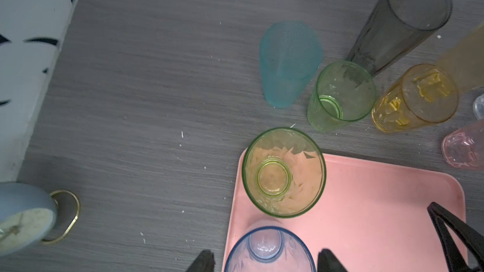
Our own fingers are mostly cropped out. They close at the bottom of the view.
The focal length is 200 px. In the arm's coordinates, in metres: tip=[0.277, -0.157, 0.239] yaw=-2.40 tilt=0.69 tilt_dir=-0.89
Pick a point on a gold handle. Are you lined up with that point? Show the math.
Gold handle: pixel (61, 191)
Spot straight below the gripper: (256, 231)
Error right in the picture ≈ -0.308 m
Error up in the picture ≈ 0.040 m
Picture right, in the arm's axes = (cos(yaw), sin(yaw)) = (cos(-2.40), sin(-2.40)) = (-0.737, -0.675)
Picture up, in the arm's axes = (-sin(yaw), cos(yaw)) = (0.675, -0.737)
Move = error right · picture right + error up · picture up = -0.308 · (-0.737, -0.675) + 0.040 · (0.675, -0.737) = (0.254, 0.178) m
New position = tip + move = (0.277, -0.157) + (0.254, 0.178) = (0.531, 0.021) m
Length of the move = √(0.254² + 0.178²) = 0.310 m
Lined up (within 0.02 m)? 0.310 ≥ 0.02, so no
